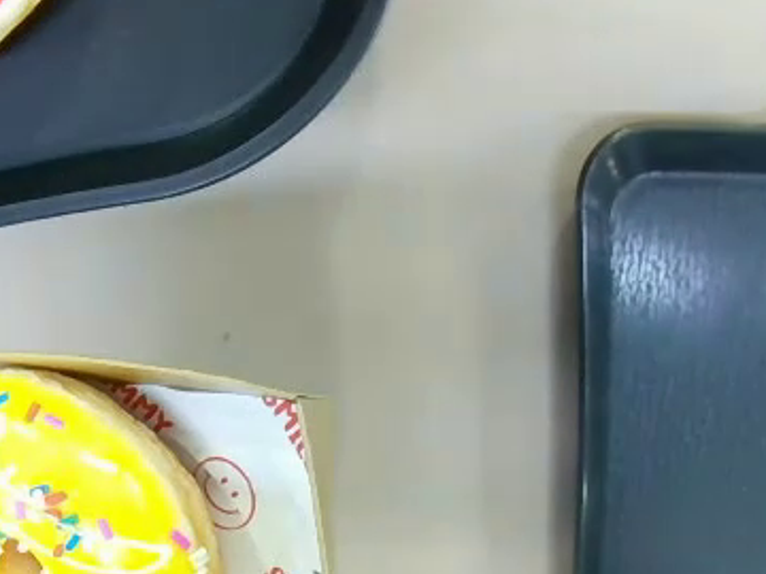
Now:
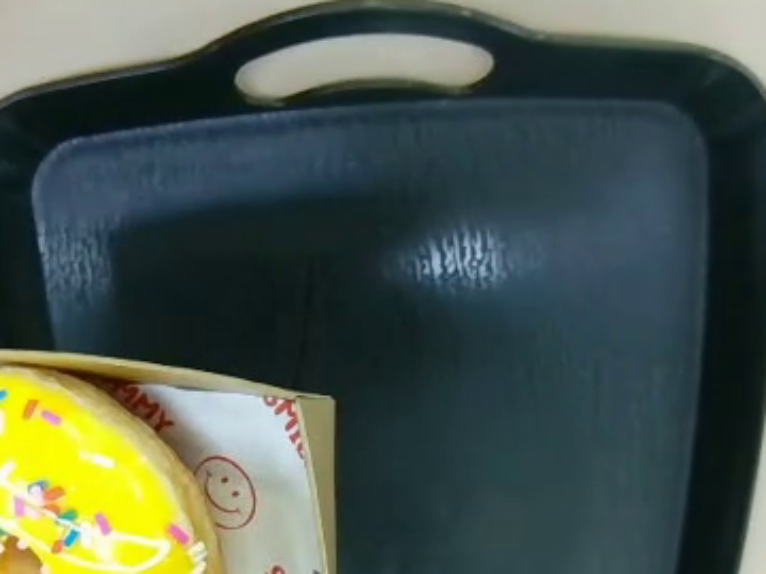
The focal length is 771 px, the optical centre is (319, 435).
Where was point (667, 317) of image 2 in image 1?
out of view
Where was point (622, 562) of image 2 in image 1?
out of view
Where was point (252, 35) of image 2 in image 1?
out of view
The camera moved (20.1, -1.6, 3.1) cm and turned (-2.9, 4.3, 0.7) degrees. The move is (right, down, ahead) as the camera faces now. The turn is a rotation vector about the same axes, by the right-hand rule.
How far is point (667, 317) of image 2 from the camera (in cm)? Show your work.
Same point in image 1: out of view, so can't triangulate
Estimated depth ≈ 27.3 cm
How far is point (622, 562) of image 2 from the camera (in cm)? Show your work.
Same point in image 1: out of view, so can't triangulate
Estimated depth ≈ 31.4 cm
